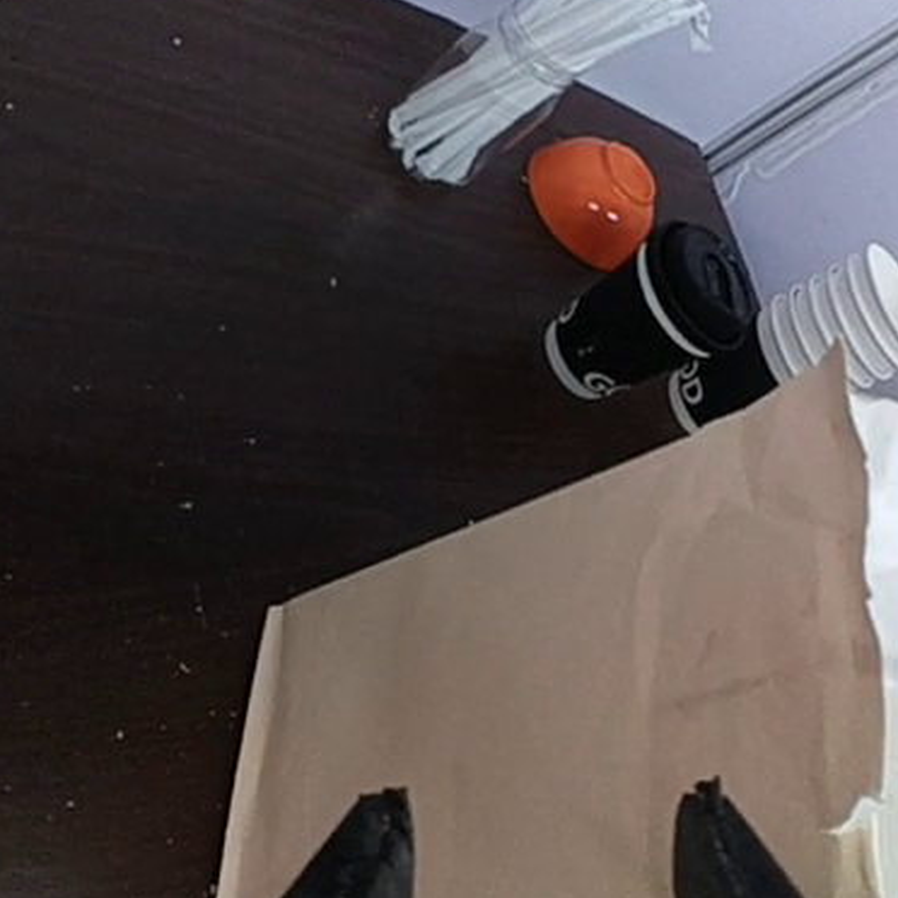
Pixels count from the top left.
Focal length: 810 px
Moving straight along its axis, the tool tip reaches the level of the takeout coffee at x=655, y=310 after 38.7 cm.
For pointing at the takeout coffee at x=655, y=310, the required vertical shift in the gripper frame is down.
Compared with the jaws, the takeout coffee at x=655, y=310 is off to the right.
